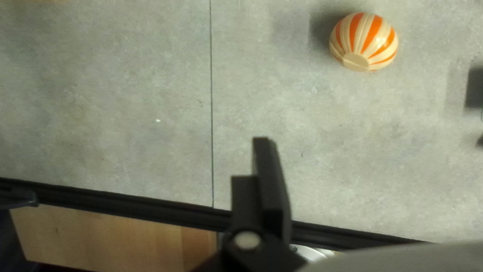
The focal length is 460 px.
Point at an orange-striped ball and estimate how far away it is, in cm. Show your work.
Pixel: (364, 37)
Edges: (330, 37), (397, 47)
Apparent span = sqrt((397 - 330)^2 + (47 - 37)^2) = 68 px
Physical span ≈ 5.4 cm
Depth = focal length * physical span / apparent span = 460 * 5.4 / 68 = 36.5 cm
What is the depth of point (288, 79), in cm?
44.4
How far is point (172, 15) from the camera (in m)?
0.43
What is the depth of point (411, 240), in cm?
51.7
